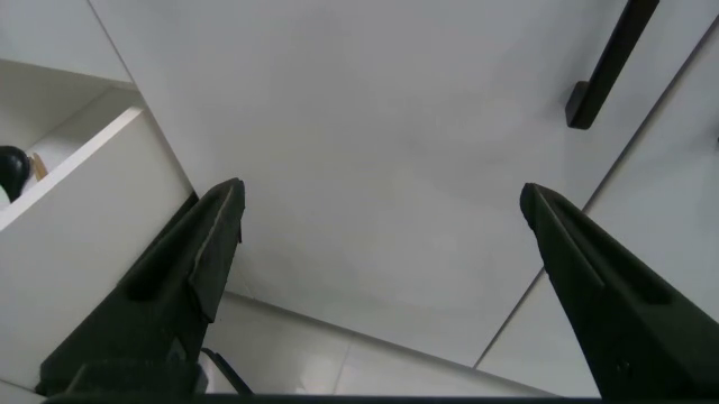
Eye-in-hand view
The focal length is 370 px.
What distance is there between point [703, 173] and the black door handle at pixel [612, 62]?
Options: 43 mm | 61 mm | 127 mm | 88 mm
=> 127 mm
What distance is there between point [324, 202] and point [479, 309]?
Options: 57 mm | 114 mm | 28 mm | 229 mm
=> 229 mm
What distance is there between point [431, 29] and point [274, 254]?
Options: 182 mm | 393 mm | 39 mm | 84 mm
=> 393 mm
